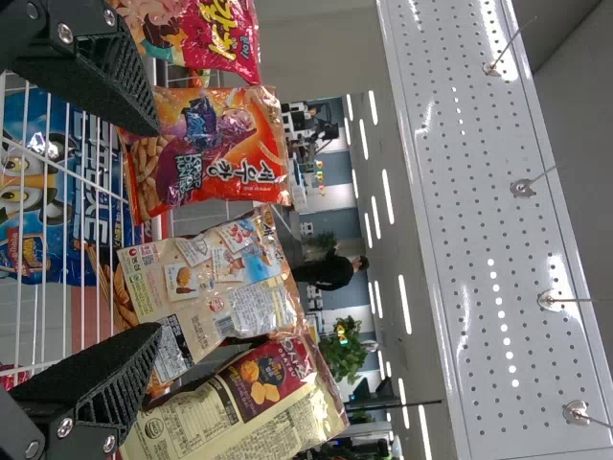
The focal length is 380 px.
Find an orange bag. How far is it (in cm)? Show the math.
Position in the image: (215, 149)
Endpoints: (125, 158), (283, 138)
Apparent size = √((283 − 125)² + (158 − 138)²) = 159 px
True size ≈ 19.9 cm
Distance from the camera = focal length × true size / apparent size = 380 × 19.9 / 159 = 47.6 cm
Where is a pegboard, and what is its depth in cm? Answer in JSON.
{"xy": [498, 241], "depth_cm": 47.2}
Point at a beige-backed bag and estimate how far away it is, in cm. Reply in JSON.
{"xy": [211, 282], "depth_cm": 40.5}
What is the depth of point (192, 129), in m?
0.449
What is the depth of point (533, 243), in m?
0.469
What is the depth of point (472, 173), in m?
0.492
